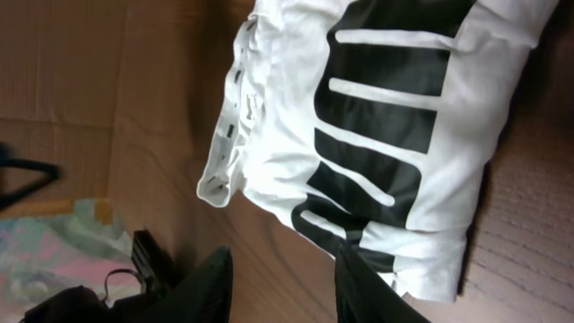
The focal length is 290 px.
A string stretched from point <151, 192> to point <48, 44> would measure 19 inches.
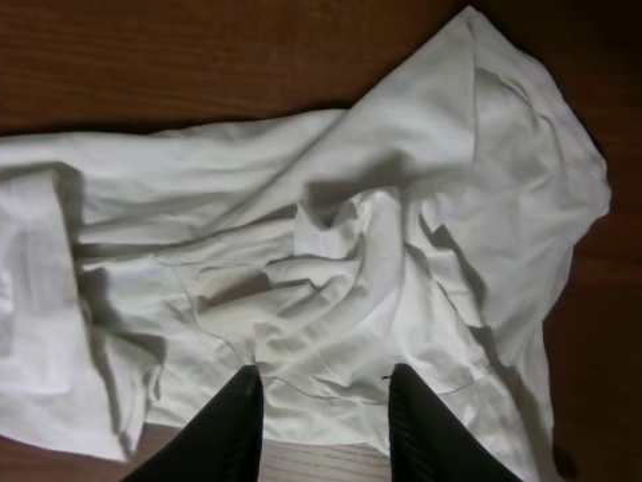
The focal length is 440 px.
A string stretched from point <456, 426> to point <476, 169> would measure 8 inches.
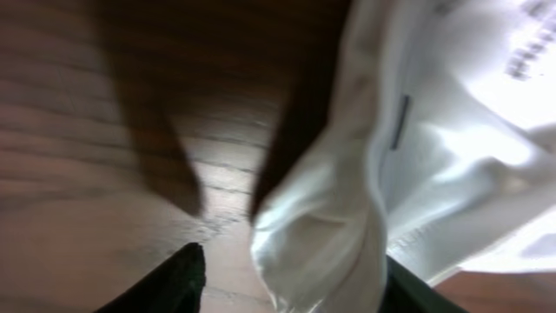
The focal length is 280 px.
A string stretched from point <332, 257> to point <501, 224> would measure 3 inches.
